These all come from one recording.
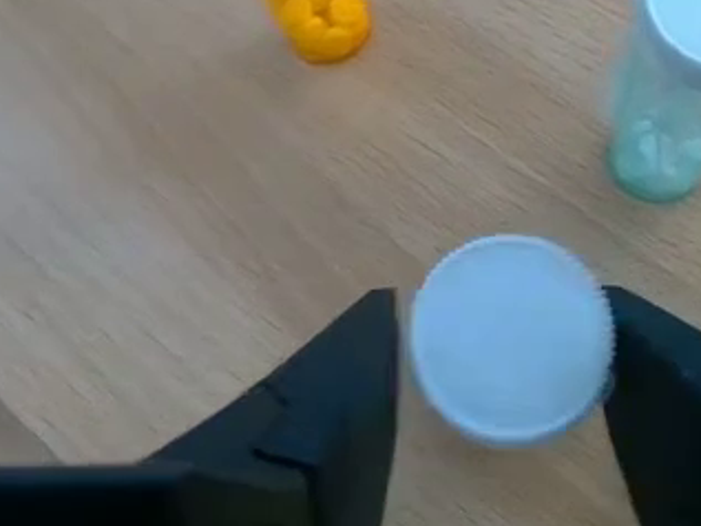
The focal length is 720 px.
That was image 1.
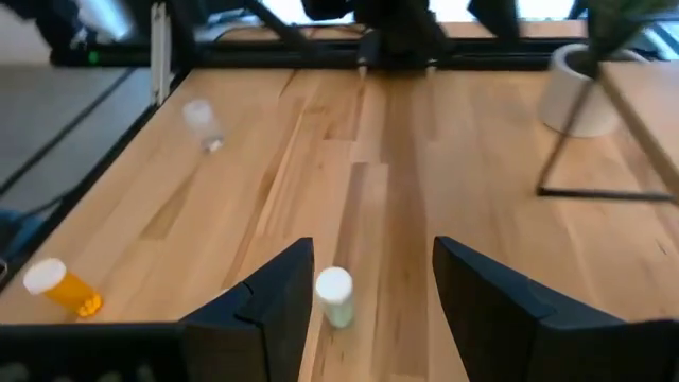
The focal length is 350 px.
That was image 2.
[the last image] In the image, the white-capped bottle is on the left.
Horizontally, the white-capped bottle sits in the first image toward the right.
